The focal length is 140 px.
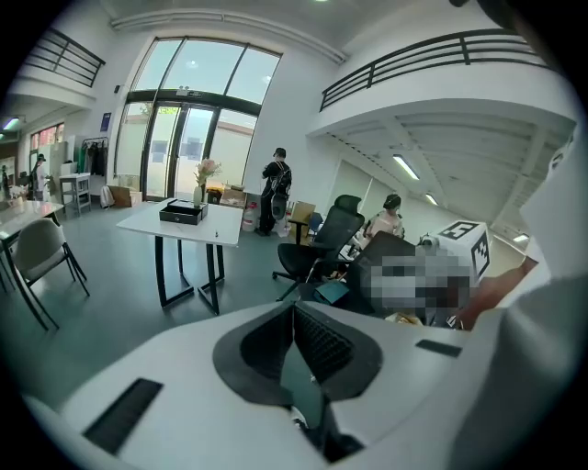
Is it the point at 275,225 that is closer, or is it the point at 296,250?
the point at 296,250

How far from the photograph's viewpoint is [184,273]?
1.208 m

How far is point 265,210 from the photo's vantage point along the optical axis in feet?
8.481

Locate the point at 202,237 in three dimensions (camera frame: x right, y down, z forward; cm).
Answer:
(-46.0, 1.5, 62.7)

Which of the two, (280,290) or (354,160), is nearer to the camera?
(280,290)

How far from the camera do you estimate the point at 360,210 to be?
4698 mm

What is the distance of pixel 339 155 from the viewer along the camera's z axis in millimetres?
3588

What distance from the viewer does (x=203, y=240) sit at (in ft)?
1.994

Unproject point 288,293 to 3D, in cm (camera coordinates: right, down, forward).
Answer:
(-5.2, 62.1, 138.9)

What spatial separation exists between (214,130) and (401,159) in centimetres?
410.1

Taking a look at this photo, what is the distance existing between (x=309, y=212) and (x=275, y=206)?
1.646 metres

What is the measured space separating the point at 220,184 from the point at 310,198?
2438mm

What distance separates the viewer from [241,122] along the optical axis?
2708mm

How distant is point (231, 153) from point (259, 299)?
10.899 feet

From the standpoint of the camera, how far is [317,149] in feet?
10.881

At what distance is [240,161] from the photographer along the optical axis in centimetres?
309.1

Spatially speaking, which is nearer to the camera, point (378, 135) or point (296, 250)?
point (296, 250)

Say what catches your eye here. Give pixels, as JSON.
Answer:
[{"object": "box", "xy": [181, 212]}]
